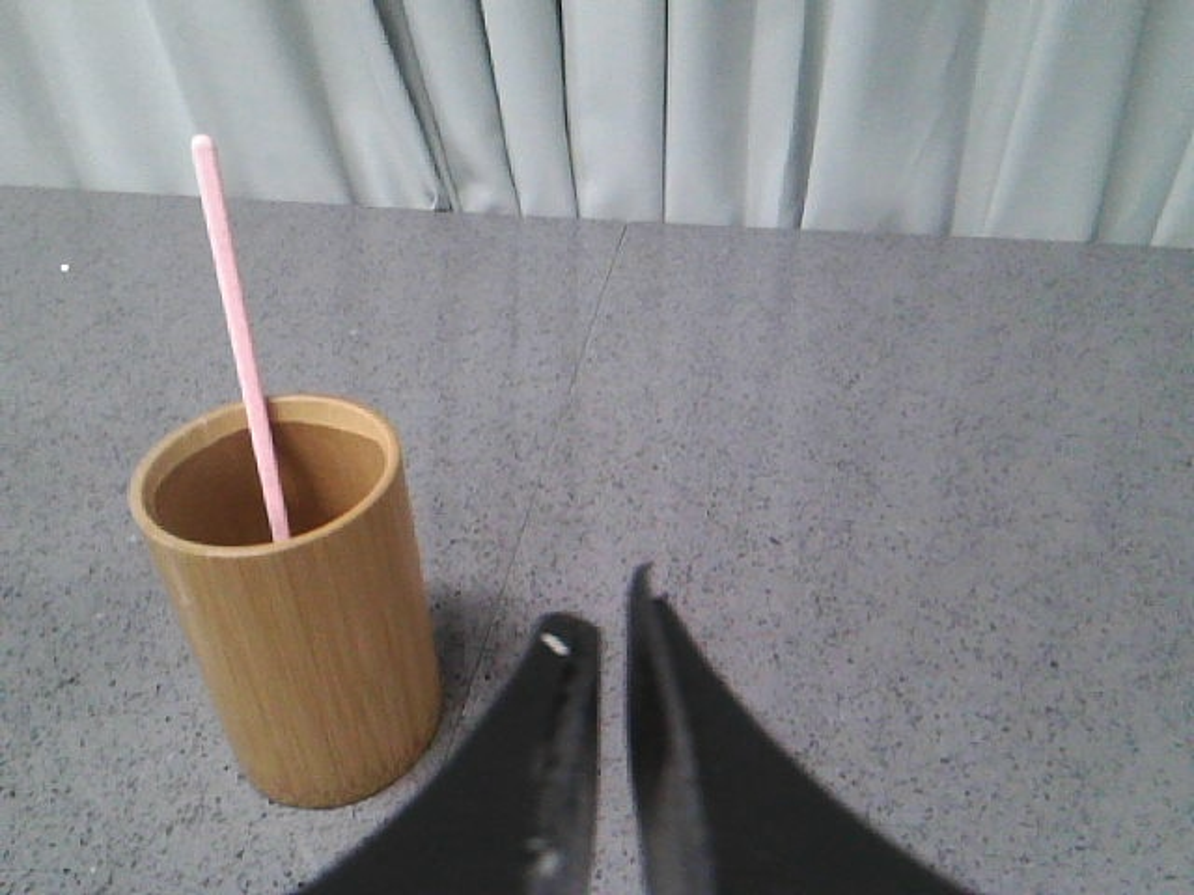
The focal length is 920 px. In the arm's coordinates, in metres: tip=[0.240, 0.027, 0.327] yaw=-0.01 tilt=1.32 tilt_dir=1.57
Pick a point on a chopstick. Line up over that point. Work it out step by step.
Chopstick: at (239, 336)
Where the gripper would land: (614, 678)
Error right in the image ≈ -0.124 m
Error up in the image ≈ 0.193 m
Image right, in the arm's axes = (cos(yaw), sin(yaw)) = (cos(-0.01), sin(-0.01)) = (1.000, -0.010)
Image up, in the arm's axes = (-sin(yaw), cos(yaw)) = (0.010, 1.000)
Move = error right · image right + error up · image up = -0.124 · (1.000, -0.010) + 0.193 · (0.010, 1.000) = (-0.122, 0.194) m
New position = tip + move = (0.240, 0.027) + (-0.122, 0.194) = (0.118, 0.221) m
Length of the move = √((-0.122)² + 0.194²) = 0.229 m
Already lined up (within 0.02 m)? 0.229 ≥ 0.02, so no
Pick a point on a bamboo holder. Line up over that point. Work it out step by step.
Bamboo holder: at (290, 597)
Where the gripper would land: (614, 678)
Error right in the image ≈ -0.098 m
Error up in the image ≈ 0.118 m
Image right, in the arm's axes = (cos(yaw), sin(yaw)) = (cos(-0.01), sin(-0.01)) = (1.000, -0.010)
Image up, in the arm's axes = (-sin(yaw), cos(yaw)) = (0.010, 1.000)
Move = error right · image right + error up · image up = -0.098 · (1.000, -0.010) + 0.118 · (0.010, 1.000) = (-0.097, 0.119) m
New position = tip + move = (0.240, 0.027) + (-0.097, 0.119) = (0.143, 0.146) m
Length of the move = √((-0.097)² + 0.119²) = 0.154 m
Already lined up (within 0.02 m)? 0.154 ≥ 0.02, so no
